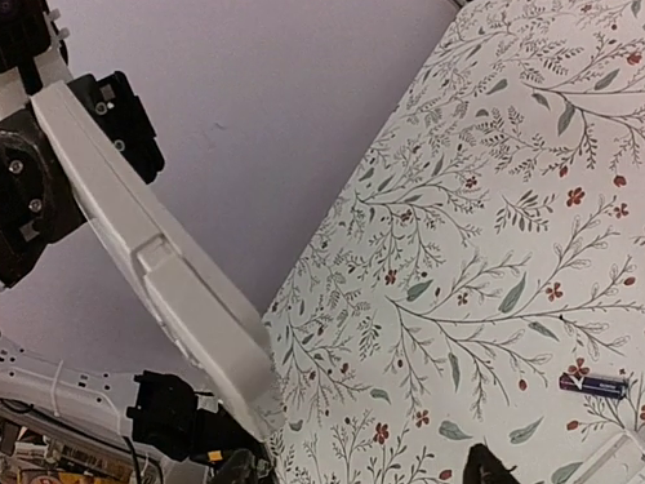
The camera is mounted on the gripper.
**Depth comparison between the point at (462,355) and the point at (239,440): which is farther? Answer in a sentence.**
The point at (239,440) is farther.

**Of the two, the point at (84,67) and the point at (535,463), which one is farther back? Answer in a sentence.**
I'd go with the point at (84,67).

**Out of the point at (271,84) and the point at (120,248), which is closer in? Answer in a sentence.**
I'd say the point at (120,248).

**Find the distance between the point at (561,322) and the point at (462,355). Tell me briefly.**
Roughly 86 mm in a straight line.

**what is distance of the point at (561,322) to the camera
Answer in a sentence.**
Its depth is about 260 mm.

